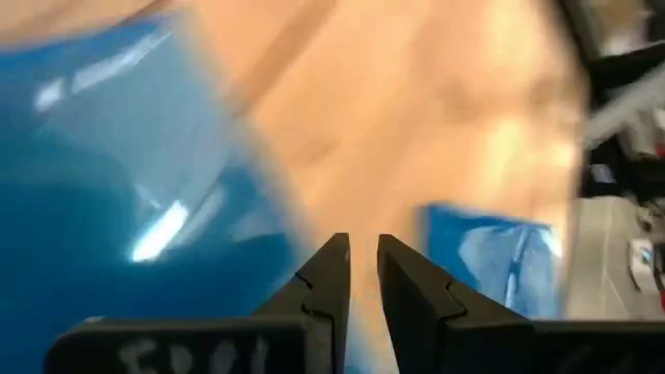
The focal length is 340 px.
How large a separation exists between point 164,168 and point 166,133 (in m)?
0.012

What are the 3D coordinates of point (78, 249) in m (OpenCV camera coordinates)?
(-0.076, 0.018, 0.099)

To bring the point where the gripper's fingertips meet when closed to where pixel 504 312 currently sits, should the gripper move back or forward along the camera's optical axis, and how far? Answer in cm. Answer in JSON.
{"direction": "back", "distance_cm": 4.8}

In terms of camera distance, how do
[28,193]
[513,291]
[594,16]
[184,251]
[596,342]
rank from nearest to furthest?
[596,342] < [28,193] < [184,251] < [513,291] < [594,16]

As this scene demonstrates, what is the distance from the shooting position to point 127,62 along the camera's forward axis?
11.1 centimetres

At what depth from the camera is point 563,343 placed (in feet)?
0.117

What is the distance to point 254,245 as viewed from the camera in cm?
13.5

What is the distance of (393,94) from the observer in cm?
20.0

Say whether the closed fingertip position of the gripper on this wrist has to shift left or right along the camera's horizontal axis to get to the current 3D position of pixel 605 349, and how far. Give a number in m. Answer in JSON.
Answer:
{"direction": "right", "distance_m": 0.019}

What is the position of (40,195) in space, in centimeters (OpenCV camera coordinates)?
(-8.4, 0.1, 9.4)

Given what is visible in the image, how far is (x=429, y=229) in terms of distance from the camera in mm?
207

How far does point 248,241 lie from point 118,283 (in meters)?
0.045

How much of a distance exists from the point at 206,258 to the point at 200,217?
15 mm

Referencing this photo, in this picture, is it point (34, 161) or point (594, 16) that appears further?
point (594, 16)

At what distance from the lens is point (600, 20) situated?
44.7 centimetres

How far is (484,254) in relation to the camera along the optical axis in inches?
9.21

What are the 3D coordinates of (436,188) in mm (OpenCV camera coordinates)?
(66, -1, 219)

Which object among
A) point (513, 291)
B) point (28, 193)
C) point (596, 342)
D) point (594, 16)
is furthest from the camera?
point (594, 16)

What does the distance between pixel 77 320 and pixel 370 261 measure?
0.398ft

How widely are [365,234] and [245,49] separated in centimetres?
10.3

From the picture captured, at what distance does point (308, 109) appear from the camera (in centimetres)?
15.6

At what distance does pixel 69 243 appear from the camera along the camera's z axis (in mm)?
97

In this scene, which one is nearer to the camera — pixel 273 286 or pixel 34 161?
pixel 34 161

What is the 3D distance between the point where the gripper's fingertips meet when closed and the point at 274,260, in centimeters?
4.8

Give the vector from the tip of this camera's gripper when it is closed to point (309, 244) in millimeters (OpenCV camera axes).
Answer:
(-22, 5, 42)

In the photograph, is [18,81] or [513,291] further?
[513,291]

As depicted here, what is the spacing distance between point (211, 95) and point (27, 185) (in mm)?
63
